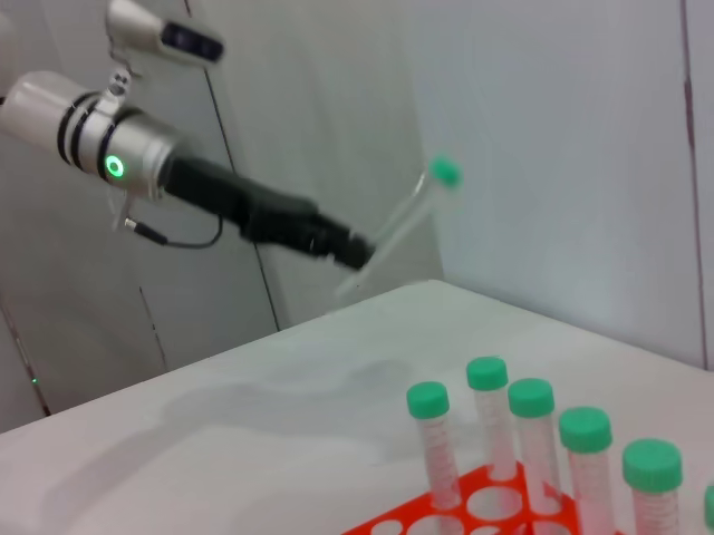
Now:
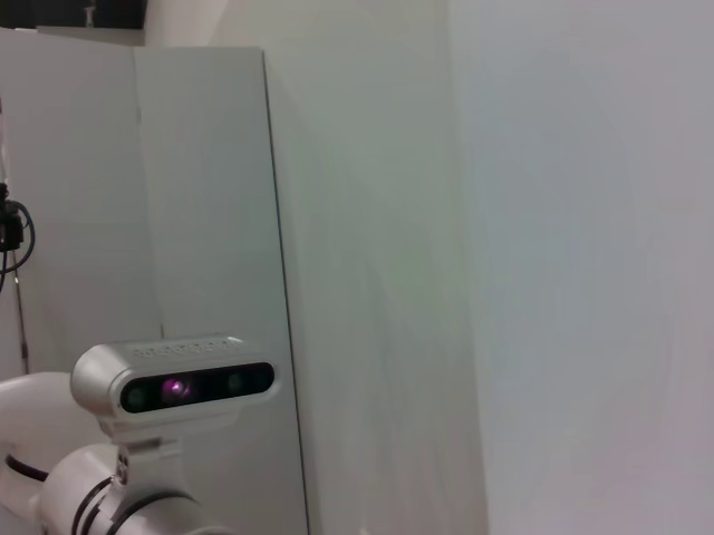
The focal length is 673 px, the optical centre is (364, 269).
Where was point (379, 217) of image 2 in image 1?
out of view
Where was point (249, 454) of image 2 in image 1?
[208, 256]
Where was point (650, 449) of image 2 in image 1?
[571, 132]
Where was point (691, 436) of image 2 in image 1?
[604, 108]
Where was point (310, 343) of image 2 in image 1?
[248, 139]
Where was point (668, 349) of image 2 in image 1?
[583, 31]
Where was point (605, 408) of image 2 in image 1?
[530, 108]
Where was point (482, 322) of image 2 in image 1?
[413, 61]
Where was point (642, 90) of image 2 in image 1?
out of view
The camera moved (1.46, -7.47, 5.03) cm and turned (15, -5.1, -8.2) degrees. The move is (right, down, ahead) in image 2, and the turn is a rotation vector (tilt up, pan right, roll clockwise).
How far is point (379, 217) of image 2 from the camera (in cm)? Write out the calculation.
Match in image 1: out of view, so can't triangulate
Depth ≈ 103.9 cm
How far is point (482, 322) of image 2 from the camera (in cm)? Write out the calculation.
Match in image 1: (413, 61)
Lens distortion: small
Corrected for the turn = (413, 61) rotated by (-15, 5.1, 8.2) degrees = (487, 255)
Shift in y = 255 − 322 = -67 px
Pixels from centre = 255 − 269 = -14 px
Depth = (focal length × move down − pixels from centre × move ahead) / shift = (673 × (-7.47) − (-14) × 5.03) / (-67) = (-5027.31 − (-70.42)) / (-67) = -4956.89 / (-67) = 74.0 cm
